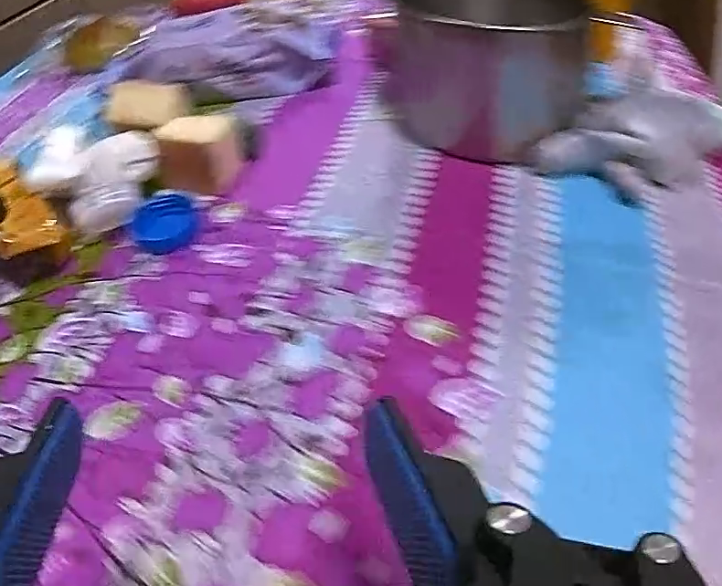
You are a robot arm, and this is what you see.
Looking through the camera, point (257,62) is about 0.394 m away.
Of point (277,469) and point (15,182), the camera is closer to point (277,469).
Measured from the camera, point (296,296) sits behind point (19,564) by 0.198 m.
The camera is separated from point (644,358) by 0.228 m.
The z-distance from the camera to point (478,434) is 0.210 m.
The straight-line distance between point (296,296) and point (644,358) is 0.167 m.
